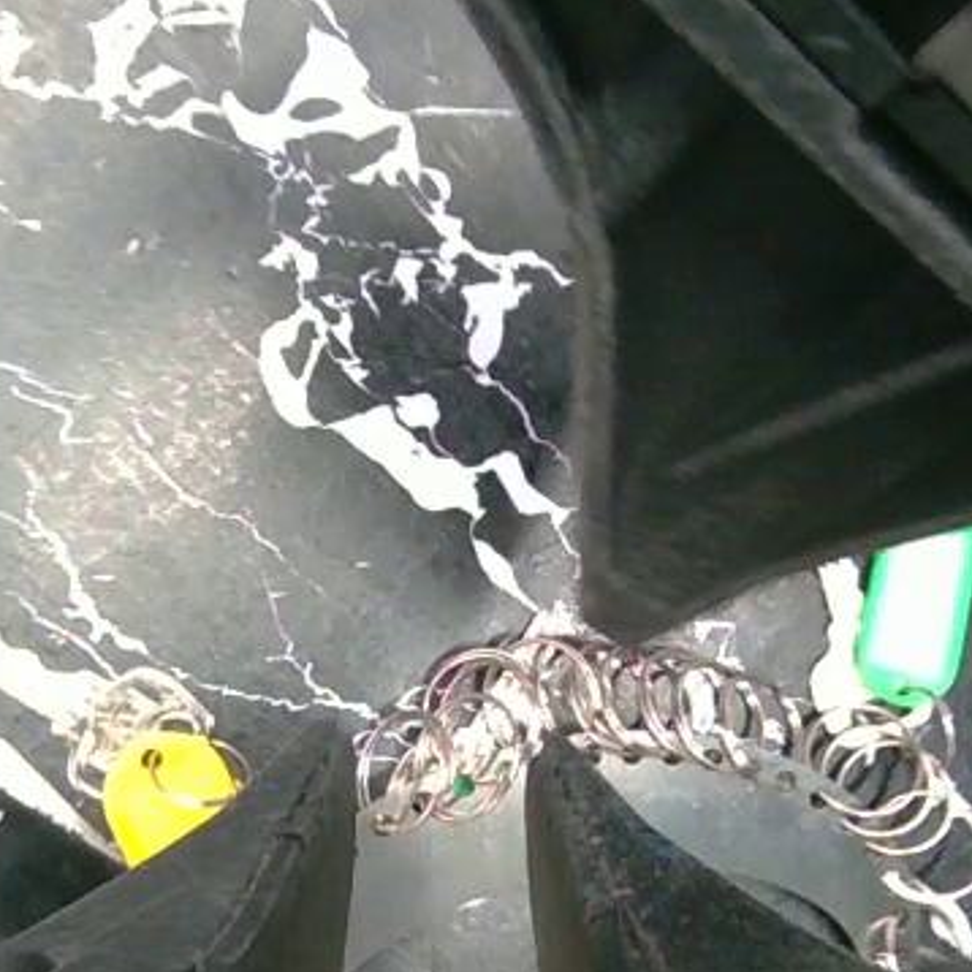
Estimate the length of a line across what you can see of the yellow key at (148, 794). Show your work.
Physical size ≈ 2.3 cm
Edge pixels: (109, 821), (217, 749)
Size in pixels = sqrt((217 - 109)^2 + (821 - 749)^2) = 130 px
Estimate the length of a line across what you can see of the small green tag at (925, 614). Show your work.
Physical size ≈ 2.2 cm
Edge pixels: (863, 602), (967, 623)
Size in pixels = sqrt((967 - 863)^2 + (623 - 602)^2) = 106 px
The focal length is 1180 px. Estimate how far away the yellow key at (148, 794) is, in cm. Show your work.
Depth = focal length * physical size / size in pixels = 1180 * 2.3 / 130 = 20.9 cm
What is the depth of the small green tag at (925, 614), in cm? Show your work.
Depth = focal length * physical size / size in pixels = 1180 * 2.2 / 106 = 24.5 cm
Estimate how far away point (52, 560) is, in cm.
20.9
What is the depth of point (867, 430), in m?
0.136
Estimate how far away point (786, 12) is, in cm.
9.1
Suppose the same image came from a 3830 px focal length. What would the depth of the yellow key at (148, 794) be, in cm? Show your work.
Depth = focal length * physical size / size in pixels = 3830 * 2.3 / 130 = 67.8 cm
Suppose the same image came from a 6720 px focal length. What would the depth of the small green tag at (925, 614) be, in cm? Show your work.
Depth = focal length * physical size / size in pixels = 6720 * 2.2 / 106 = 139.5 cm
